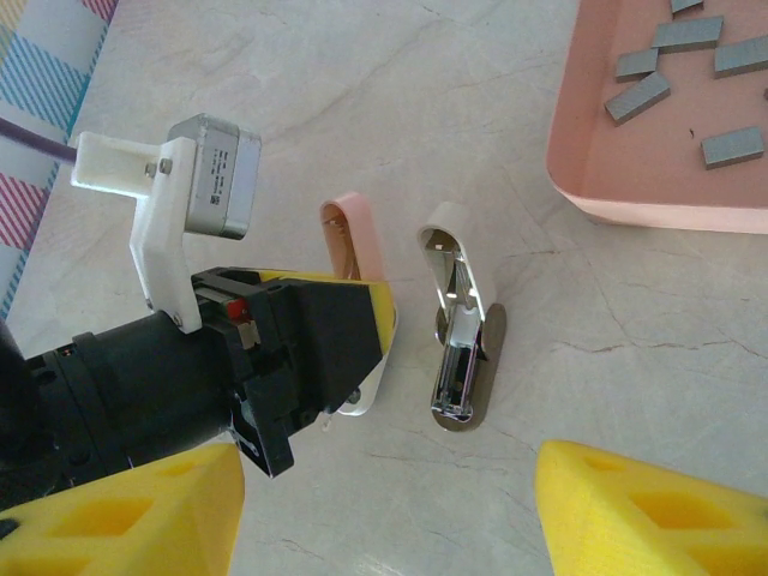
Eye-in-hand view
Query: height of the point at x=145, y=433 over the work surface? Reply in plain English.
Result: Its height is 13.1 cm.
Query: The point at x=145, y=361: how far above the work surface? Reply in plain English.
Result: It's 13.4 cm up.
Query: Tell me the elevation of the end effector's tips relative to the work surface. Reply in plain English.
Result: The drop is 14.7 cm.
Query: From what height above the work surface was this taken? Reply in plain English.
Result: It's 23.1 cm up.
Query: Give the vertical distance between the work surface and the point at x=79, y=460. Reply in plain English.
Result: Its height is 14.8 cm.
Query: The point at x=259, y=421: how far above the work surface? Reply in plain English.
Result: It's 10.7 cm up.
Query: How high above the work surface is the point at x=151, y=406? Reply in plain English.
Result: Its height is 13.1 cm.
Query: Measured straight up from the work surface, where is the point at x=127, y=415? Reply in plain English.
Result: It's 13.7 cm up.
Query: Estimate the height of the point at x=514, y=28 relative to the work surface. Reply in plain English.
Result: It's 0.0 cm up.
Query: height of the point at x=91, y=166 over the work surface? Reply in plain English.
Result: Its height is 15.8 cm.
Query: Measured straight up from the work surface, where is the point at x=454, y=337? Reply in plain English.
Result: Its height is 2.0 cm.
